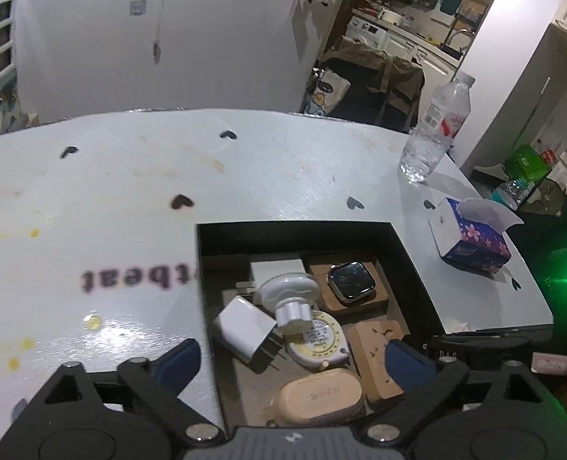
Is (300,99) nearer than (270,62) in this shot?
No

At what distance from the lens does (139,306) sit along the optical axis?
0.835 feet

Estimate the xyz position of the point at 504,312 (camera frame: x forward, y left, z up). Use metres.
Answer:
(0.362, -0.334, -0.113)

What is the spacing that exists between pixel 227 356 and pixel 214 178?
0.235 m

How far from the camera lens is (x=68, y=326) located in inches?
8.66

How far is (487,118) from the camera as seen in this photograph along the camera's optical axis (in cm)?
138.0

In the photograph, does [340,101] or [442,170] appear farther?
[340,101]

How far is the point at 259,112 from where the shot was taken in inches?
21.63

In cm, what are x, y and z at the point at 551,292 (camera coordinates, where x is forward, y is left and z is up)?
(107.2, -134.3, -25.7)

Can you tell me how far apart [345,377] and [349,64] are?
1092mm

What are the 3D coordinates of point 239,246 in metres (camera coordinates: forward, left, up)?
(0.280, 0.040, -0.015)

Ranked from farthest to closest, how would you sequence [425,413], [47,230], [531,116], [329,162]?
[531,116] → [329,162] → [47,230] → [425,413]

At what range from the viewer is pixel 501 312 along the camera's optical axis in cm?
36.0

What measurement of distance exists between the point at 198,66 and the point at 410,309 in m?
1.046

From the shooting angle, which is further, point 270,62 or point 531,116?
point 531,116

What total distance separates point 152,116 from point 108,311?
36.1 centimetres

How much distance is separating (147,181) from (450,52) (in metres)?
2.112

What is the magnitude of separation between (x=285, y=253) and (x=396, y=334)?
0.136 m

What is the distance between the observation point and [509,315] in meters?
0.361

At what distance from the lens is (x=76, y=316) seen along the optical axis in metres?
0.229

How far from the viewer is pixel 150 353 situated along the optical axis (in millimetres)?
228

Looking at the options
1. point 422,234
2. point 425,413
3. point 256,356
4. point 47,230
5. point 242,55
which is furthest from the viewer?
point 242,55

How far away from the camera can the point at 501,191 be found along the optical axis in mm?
1371
